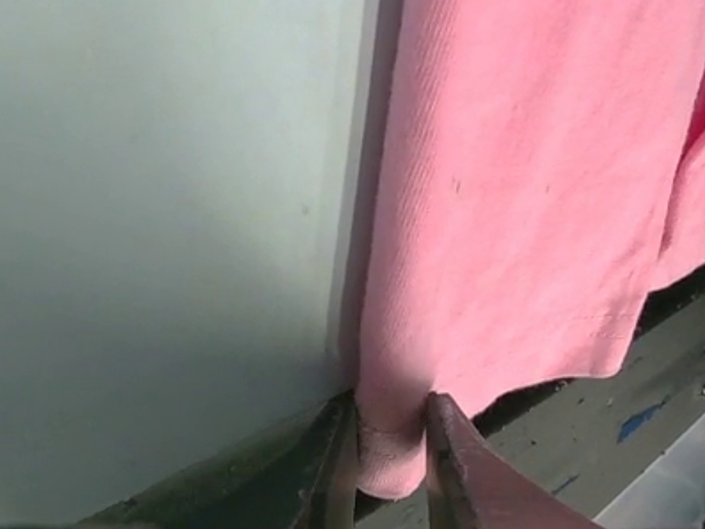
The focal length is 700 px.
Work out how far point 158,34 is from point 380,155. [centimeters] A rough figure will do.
Estimated: 4 centimeters.
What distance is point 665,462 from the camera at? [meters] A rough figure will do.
Looks like 0.39 meters.
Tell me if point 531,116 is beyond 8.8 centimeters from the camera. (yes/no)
Yes.
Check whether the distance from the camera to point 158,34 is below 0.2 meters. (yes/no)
Yes.
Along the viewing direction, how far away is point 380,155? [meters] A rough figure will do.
Close to 0.12 meters.
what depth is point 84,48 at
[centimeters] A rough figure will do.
Somewhere near 8 centimeters.
